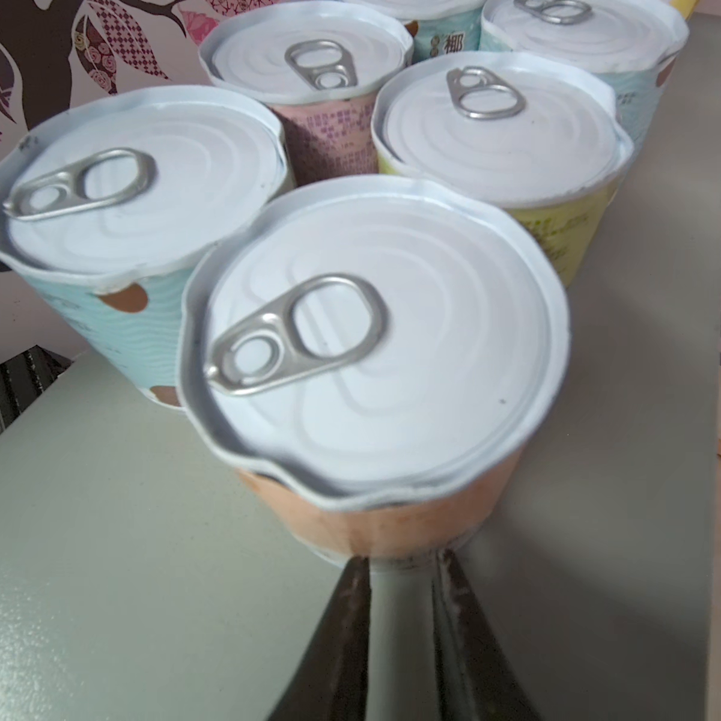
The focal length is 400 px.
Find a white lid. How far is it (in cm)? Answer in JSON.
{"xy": [629, 33], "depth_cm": 14.9}
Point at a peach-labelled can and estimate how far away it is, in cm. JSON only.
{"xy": [313, 56], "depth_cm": 14.1}
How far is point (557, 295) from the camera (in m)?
0.081
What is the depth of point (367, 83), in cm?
12.6
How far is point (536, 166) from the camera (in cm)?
10.7
